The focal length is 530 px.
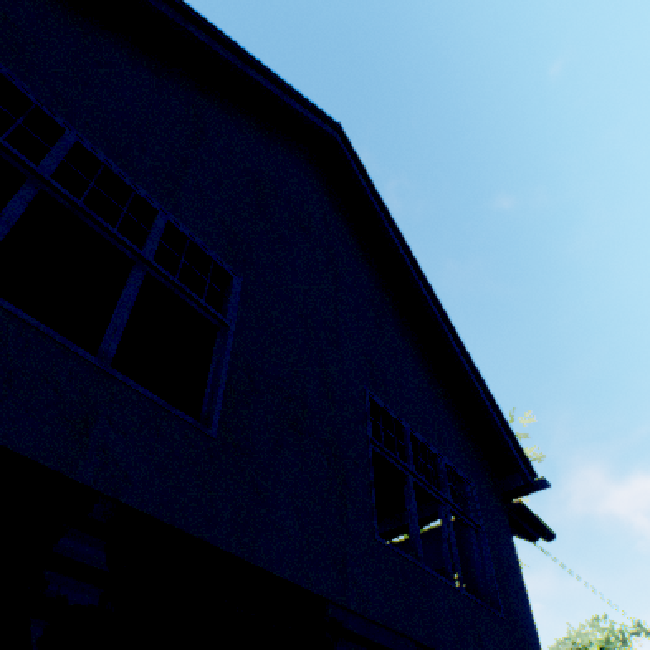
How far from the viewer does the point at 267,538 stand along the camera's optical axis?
385 centimetres

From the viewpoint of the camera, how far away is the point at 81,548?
2701mm

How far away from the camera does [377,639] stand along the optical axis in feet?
14.0

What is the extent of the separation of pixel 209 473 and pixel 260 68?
5815 millimetres

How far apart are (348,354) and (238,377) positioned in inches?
91.3

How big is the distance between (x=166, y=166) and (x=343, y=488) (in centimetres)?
363

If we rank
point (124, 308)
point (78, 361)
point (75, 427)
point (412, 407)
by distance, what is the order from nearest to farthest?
point (75, 427)
point (78, 361)
point (124, 308)
point (412, 407)

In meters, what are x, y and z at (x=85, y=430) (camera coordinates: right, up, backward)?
(-1.45, -0.65, -3.11)

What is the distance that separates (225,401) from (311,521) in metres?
1.28

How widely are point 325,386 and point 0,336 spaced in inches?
133

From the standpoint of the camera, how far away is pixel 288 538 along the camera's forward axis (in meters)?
4.04

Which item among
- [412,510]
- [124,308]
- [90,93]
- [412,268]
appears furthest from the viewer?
[412,268]

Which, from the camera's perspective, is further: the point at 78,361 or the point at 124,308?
the point at 124,308

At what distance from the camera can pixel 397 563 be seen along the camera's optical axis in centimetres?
513

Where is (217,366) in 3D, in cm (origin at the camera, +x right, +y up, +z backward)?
(-93, -37, -452)

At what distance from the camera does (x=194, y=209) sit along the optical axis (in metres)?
5.46

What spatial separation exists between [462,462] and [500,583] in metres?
1.82

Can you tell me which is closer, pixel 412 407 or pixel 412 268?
pixel 412 407

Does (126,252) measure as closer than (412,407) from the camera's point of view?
Yes

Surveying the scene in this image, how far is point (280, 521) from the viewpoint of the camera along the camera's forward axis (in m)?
4.06

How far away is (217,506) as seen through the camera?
362 cm

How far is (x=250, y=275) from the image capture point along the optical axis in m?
5.69

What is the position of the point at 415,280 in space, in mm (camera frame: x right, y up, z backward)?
(1517, 696, -9061)
